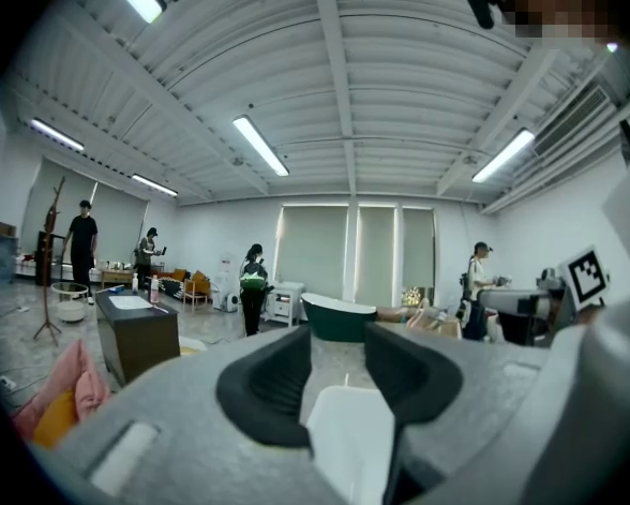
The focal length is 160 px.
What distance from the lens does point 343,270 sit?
309.4 centimetres

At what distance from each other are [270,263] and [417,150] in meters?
3.300

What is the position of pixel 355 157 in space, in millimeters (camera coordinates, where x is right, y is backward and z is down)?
(587, -2173, -1453)

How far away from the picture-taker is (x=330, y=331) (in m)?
2.323

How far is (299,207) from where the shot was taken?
3467 mm

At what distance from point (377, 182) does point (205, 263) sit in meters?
4.421

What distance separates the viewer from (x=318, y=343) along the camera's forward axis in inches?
88.15

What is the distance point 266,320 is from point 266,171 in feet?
9.113

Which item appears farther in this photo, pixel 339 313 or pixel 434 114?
pixel 339 313

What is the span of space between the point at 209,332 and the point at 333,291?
222.5 centimetres

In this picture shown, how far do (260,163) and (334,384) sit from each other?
324.5 centimetres

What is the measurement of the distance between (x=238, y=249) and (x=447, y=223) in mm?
4548

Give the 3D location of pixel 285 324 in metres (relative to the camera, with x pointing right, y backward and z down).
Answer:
(-0.555, -2.852, 1.318)

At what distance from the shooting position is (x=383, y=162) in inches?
86.07

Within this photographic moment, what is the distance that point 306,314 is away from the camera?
8.182 ft

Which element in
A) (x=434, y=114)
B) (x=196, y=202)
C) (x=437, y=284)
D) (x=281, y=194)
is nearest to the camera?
(x=434, y=114)

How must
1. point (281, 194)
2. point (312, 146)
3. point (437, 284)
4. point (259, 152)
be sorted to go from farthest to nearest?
1. point (281, 194)
2. point (437, 284)
3. point (312, 146)
4. point (259, 152)

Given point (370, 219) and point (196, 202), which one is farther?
point (196, 202)

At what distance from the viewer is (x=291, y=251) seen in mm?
3379

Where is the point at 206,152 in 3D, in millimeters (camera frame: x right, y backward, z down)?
(-1852, -2193, -1622)

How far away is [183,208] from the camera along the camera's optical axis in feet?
14.056

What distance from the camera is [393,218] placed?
2981mm

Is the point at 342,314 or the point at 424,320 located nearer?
the point at 424,320
